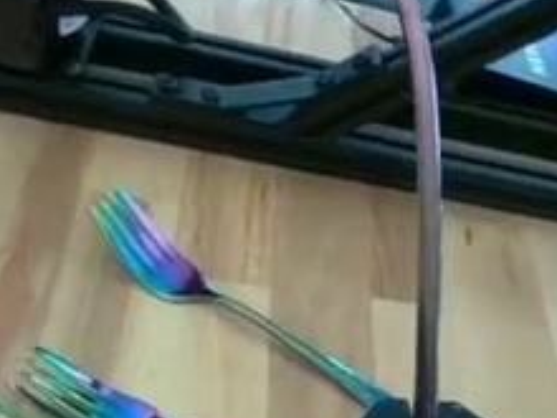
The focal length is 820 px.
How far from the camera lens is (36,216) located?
1.161ft

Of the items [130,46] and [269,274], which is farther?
[130,46]

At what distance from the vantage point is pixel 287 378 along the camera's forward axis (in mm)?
318

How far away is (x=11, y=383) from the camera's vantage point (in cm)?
29.4

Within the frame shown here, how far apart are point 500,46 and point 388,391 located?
0.161 metres

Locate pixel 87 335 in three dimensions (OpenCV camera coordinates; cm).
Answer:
(-7.3, 4.9, 31.6)

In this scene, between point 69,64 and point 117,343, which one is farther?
point 69,64

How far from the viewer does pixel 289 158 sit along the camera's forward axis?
1.341 feet

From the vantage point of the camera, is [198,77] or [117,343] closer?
[117,343]

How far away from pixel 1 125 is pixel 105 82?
51mm

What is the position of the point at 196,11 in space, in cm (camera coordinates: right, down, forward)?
(-4.7, -11.4, 49.9)

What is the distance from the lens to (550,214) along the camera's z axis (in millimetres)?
426

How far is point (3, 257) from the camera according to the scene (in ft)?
1.098

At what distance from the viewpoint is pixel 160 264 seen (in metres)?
0.339

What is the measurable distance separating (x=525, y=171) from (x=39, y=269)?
0.249 m

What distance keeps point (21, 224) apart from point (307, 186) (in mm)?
136

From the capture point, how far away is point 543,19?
0.359 m
